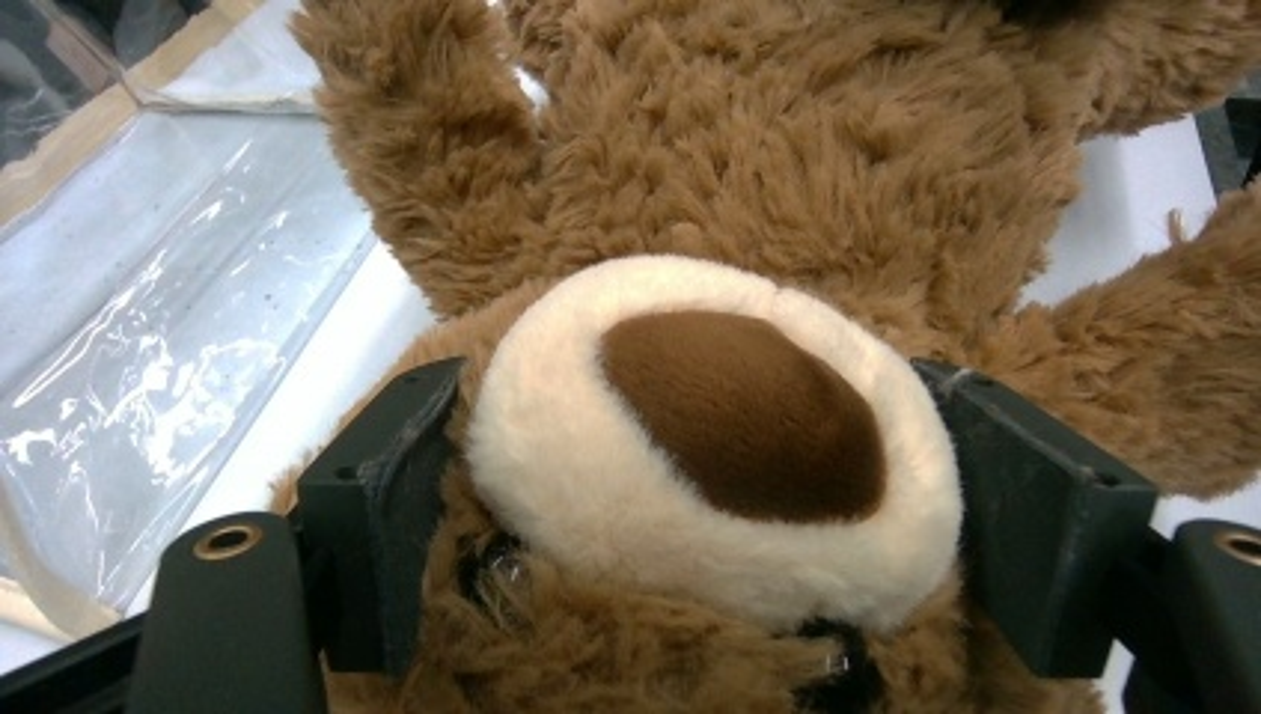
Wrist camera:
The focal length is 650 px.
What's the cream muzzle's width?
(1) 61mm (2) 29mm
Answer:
(1) 61mm
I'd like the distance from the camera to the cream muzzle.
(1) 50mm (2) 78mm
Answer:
(2) 78mm
